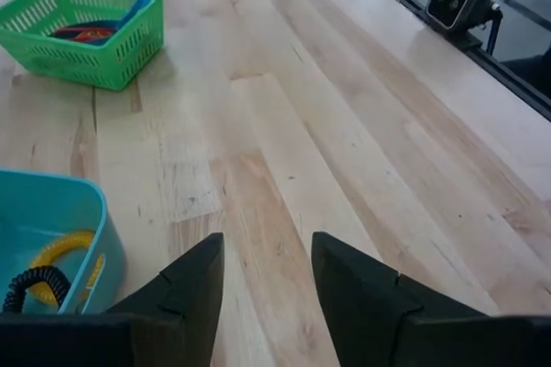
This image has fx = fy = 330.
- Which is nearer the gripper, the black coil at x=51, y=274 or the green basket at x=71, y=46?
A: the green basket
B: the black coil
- B
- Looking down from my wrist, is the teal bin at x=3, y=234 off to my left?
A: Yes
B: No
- A
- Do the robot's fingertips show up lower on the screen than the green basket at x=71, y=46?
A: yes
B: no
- A
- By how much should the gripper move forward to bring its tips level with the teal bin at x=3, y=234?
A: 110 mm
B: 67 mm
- A
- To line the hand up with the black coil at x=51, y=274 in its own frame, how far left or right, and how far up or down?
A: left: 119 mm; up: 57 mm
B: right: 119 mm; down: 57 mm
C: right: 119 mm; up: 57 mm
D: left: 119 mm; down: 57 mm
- D
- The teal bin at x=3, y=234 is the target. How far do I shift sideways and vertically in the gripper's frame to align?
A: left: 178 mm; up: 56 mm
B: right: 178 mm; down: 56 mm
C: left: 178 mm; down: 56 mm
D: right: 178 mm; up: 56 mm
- C
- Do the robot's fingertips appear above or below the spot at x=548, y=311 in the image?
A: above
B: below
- A
